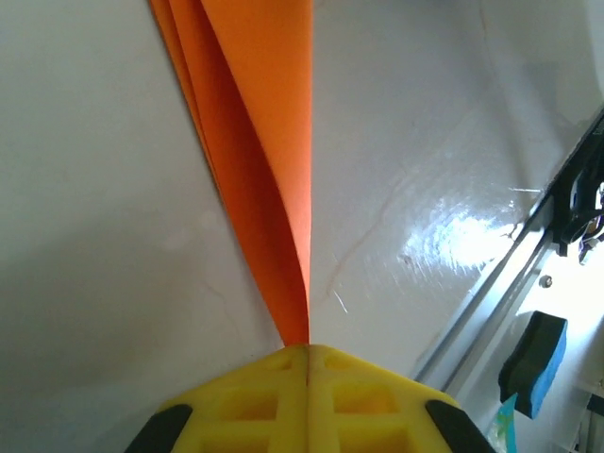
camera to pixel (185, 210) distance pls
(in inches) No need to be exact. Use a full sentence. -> The camera sees pixel (185, 210) at a depth of 3 in.
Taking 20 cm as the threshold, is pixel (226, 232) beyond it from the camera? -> no
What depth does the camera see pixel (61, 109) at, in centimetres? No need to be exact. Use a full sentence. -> Pixel (61, 109) sits 6 cm from the camera.
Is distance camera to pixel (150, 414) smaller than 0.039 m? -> no
